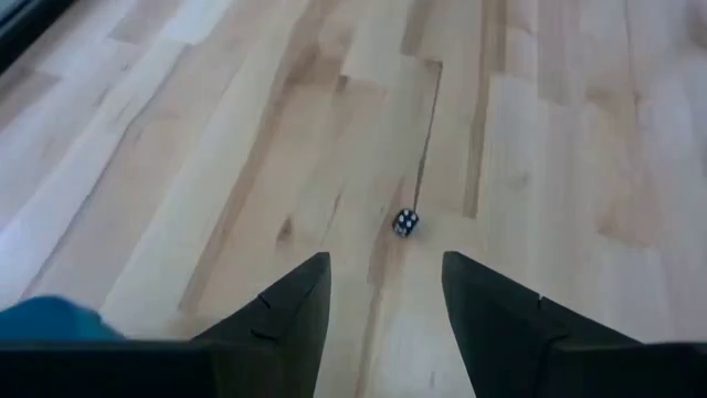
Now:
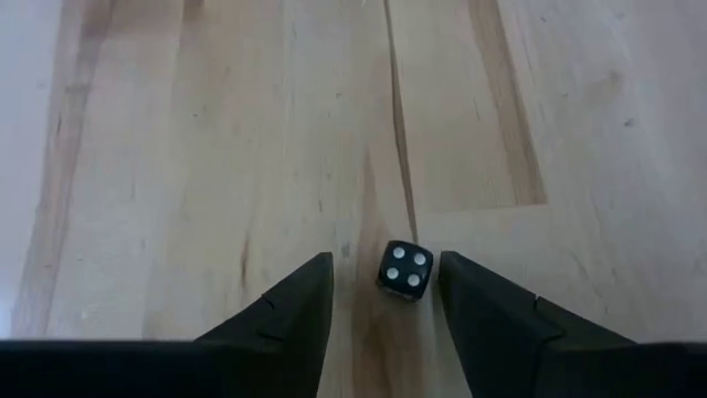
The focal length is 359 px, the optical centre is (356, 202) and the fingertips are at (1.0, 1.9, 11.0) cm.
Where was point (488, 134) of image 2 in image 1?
[460, 183]
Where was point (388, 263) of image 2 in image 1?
[400, 213]
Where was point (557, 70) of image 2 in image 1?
[501, 166]
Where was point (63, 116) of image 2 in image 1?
[269, 117]
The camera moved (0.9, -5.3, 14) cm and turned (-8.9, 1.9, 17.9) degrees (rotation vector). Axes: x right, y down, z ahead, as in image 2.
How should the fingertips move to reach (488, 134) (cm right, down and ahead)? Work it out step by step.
In image 1: (460, 183)
Lens distortion: small
Corrected for the turn = (460, 183) rotated by (8.9, -1.9, -17.9) degrees = (430, 97)
Shift in x = 430 - 488 = -58 px
Pixels from centre = 430 - 356 = 74 px
Depth = (focal length * move right - pixels from centre * move ahead) / shift = (359 * 0.9 - 74 * 14) / (-58) = (323.1 - 1036) / (-58) = -712.9 / (-58) = 12.3 cm
Right of the camera = (x - centre x) * depth / focal length = (488 - 356) * 12.3 / 359 = 4.5 cm
Down from the camera = (y - centre y) * depth / focal length = (134 - 202) * 12.3 / 359 = -2.3 cm
From the fingertips = (right, down, depth) - fingertips = (4.5, -2.3, 12.3) - (1.0, 1.9, 11.0) = (3.5, -4.2, 1.3) cm
If I closed now, would that point be between the fingertips? no
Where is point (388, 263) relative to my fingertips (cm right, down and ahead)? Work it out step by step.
In image 1: (400, 213)
Lens distortion: small
Corrected for the turn = (400, 213) rotated by (8.9, -1.9, -17.9) degrees = (381, 146)
Shift in y = 146 - 263 = -117 px
Pixels from centre = 146 - 202 = -56 px
Depth = (focal length * move down - pixels from centre * move ahead) / shift = (359 * (-5.3) - (-56) * 14) / (-117) = (-1902.7 - (-784)) / (-117) = -1118.7 / (-117) = 9.6 cm
Right of the camera = (x - centre x) * depth / focal length = (388 - 356) * 9.6 / 359 = 0.9 cm
Down from the camera = (y - centre y) * depth / focal length = (263 - 202) * 9.6 / 359 = 1.6 cm
From the fingertips = (right, down, depth) - fingertips = (0.9, 1.6, 9.6) - (1.0, 1.9, 11.0) = (-0.1, -0.3, -1.4) cm
If I closed now, would that point be between the fingertips? yes
